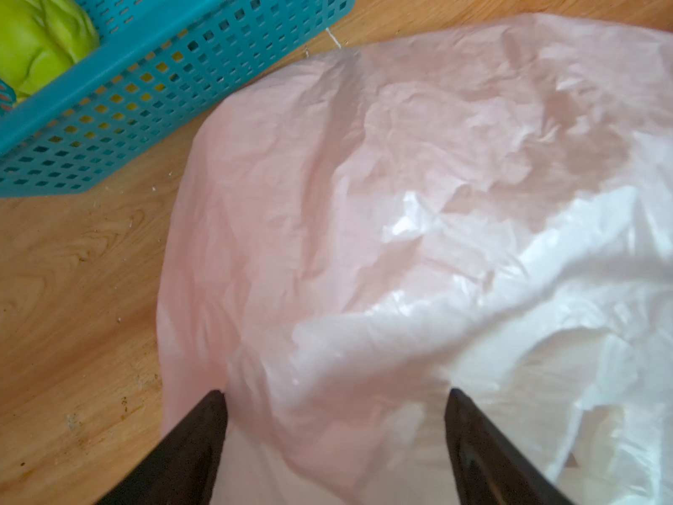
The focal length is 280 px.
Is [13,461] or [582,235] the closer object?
[582,235]

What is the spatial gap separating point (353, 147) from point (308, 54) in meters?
0.181

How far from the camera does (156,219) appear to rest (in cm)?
23.3

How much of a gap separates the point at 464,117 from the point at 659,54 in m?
0.083

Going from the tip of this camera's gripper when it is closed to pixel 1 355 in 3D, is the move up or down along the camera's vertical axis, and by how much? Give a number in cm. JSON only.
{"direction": "down", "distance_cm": 3.3}

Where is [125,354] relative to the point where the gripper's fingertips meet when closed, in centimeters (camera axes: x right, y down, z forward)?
(-17.1, 3.0, 13.6)

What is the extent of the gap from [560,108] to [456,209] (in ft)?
0.184

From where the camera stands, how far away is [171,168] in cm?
23.4

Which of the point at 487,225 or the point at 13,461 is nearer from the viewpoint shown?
the point at 487,225

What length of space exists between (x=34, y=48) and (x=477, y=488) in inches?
12.81

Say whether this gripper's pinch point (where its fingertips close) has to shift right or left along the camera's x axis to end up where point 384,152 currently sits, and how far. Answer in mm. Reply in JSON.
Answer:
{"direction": "right", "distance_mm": 18}

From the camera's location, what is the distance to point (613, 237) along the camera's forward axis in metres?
0.090

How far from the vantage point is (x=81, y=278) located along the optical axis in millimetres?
236

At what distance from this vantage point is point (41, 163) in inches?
6.76

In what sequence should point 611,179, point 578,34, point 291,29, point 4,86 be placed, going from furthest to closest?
point 4,86, point 291,29, point 578,34, point 611,179

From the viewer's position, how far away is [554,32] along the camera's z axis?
0.381 ft

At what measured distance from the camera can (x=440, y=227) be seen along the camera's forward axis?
0.296ft

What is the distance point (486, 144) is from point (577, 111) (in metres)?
0.035

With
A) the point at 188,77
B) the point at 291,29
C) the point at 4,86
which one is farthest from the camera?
the point at 4,86

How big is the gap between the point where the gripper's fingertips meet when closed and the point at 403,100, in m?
0.105

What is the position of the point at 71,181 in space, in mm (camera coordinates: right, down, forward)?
(-198, -50, 206)

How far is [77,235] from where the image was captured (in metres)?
0.237

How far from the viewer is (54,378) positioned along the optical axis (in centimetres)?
23.4

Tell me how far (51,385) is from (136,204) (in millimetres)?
155

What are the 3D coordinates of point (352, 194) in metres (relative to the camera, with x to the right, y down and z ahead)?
(0.005, -0.018, 0.092)

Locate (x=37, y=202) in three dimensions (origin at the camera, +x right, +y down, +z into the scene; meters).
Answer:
(-0.259, -0.041, 0.240)
